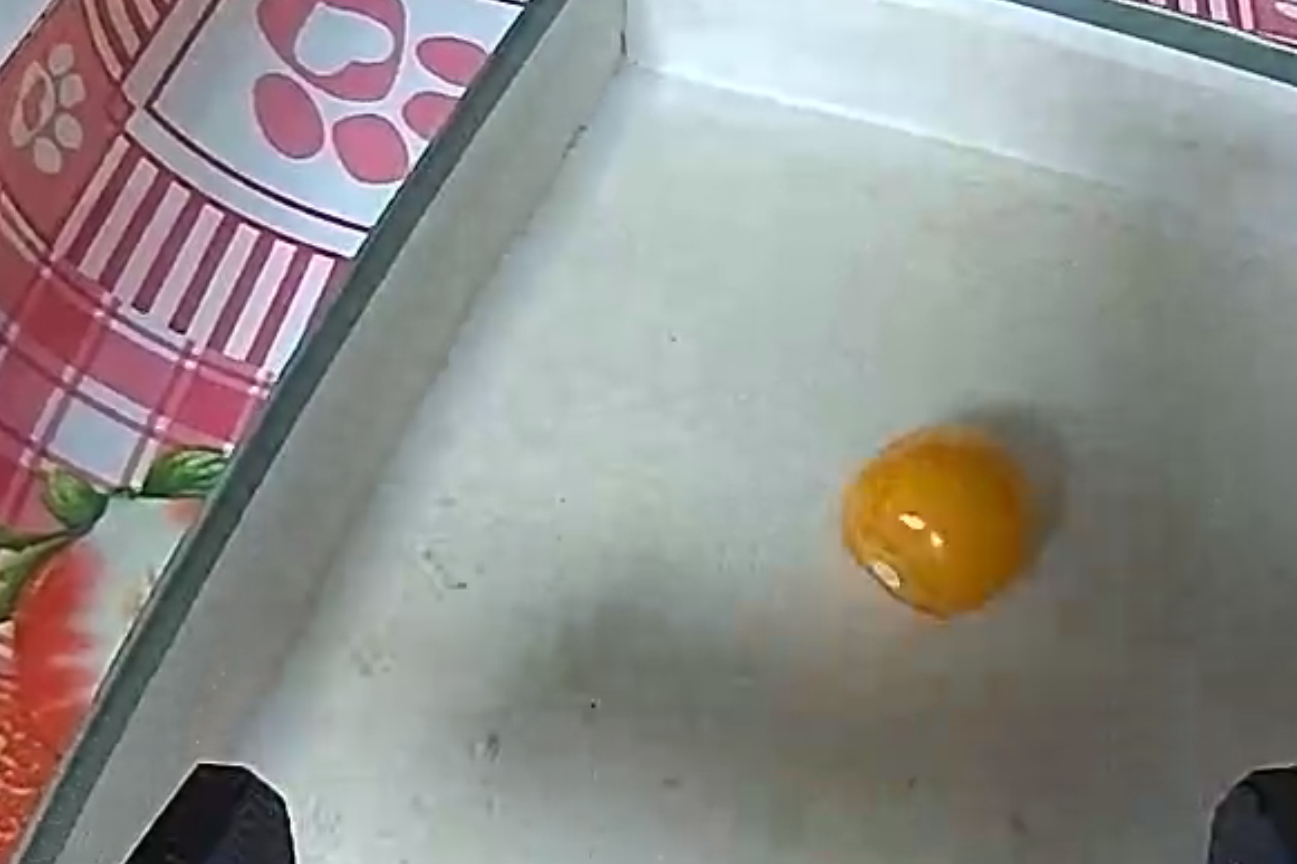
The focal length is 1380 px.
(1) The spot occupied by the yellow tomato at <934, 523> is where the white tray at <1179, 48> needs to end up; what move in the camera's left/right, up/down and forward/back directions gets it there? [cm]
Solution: left: 4.5, down: 7.1, back: 3.5
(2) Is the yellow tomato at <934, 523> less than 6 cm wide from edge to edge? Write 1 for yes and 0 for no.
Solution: 1
